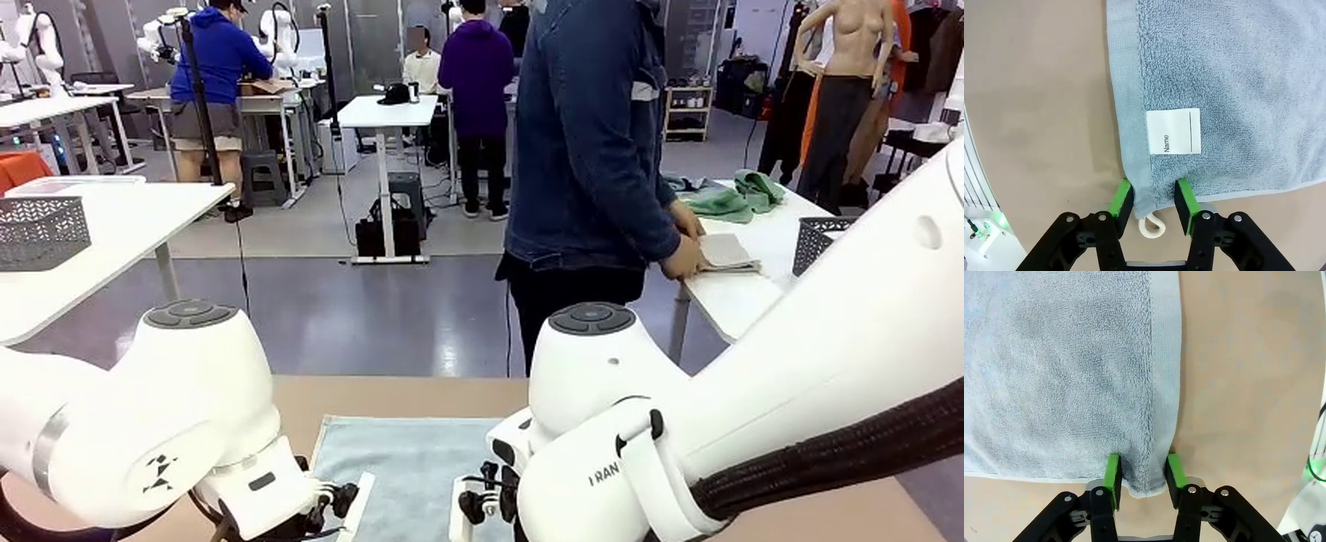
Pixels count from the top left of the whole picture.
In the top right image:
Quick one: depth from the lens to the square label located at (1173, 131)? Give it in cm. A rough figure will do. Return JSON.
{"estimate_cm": 13}

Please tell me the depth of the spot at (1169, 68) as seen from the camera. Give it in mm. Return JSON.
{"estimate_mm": 117}

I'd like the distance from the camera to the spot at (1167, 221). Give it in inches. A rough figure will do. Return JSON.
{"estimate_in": 7}

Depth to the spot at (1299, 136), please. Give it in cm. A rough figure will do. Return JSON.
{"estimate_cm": 14}

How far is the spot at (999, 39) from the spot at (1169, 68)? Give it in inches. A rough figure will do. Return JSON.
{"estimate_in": 5}

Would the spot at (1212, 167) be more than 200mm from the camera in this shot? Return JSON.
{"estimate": false}

